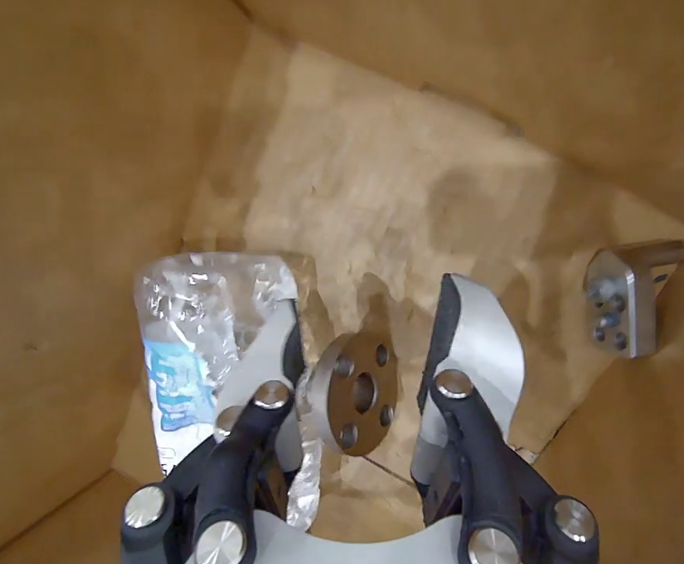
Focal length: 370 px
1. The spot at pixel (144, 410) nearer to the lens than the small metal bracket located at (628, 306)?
No
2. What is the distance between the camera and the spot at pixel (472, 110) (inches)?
6.2 in
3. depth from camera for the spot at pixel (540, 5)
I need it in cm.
7.4 cm
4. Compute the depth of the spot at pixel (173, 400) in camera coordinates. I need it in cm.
15.8 cm
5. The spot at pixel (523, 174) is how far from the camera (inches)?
6.2 in
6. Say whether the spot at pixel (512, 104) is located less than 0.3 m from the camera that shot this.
Yes
